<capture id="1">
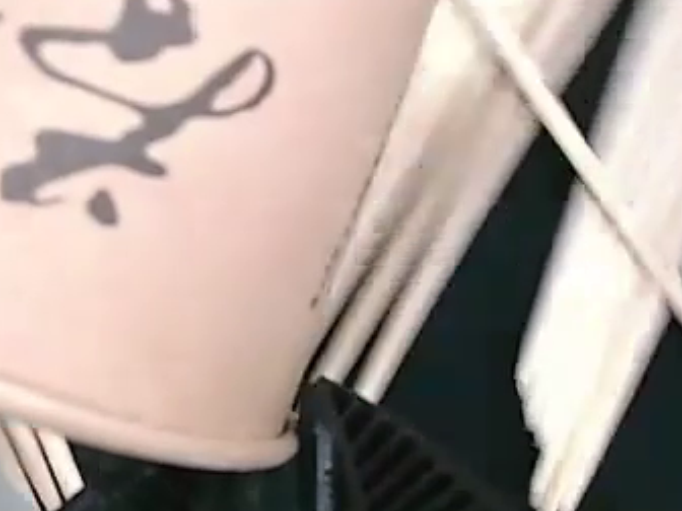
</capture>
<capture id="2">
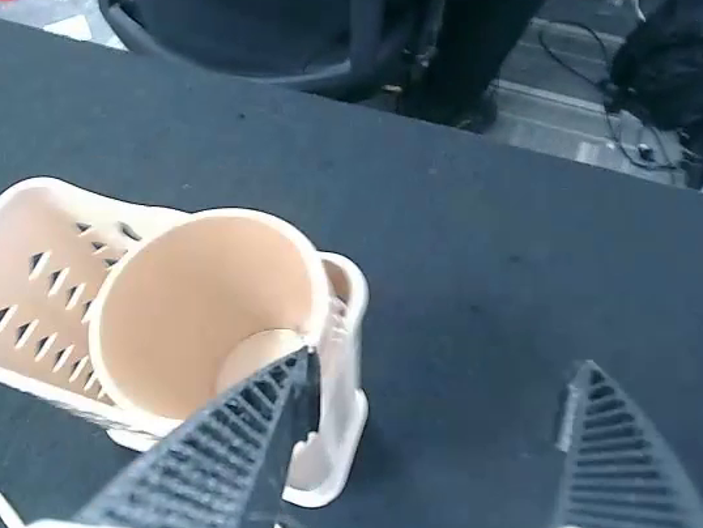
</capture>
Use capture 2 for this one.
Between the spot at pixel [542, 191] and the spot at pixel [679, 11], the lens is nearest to the spot at pixel [542, 191].
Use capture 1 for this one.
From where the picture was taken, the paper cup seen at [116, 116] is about 9.4 cm away.
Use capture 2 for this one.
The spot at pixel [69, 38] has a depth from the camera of 47.0 cm.
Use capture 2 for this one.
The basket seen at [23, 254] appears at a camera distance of 24.2 cm.
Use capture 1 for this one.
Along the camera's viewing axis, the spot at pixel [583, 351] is 26.0 cm out.
